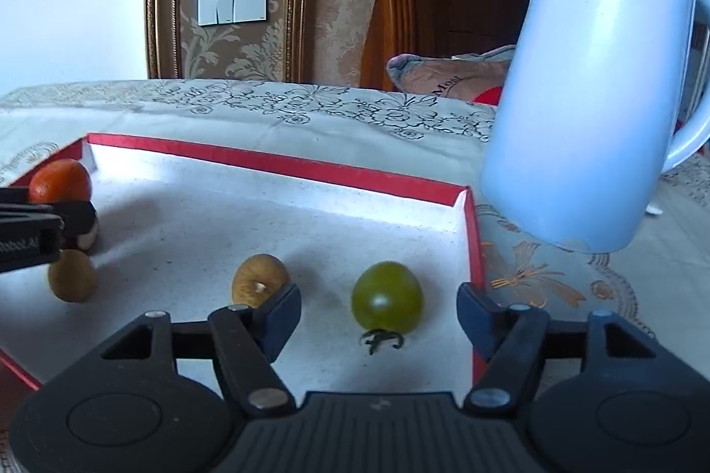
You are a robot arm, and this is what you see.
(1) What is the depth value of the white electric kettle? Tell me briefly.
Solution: Estimated at 22 cm.
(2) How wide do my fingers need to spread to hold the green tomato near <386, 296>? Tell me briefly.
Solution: About 3 cm across.
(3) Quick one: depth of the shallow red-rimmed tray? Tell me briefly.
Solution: Somewhere near 24 cm.
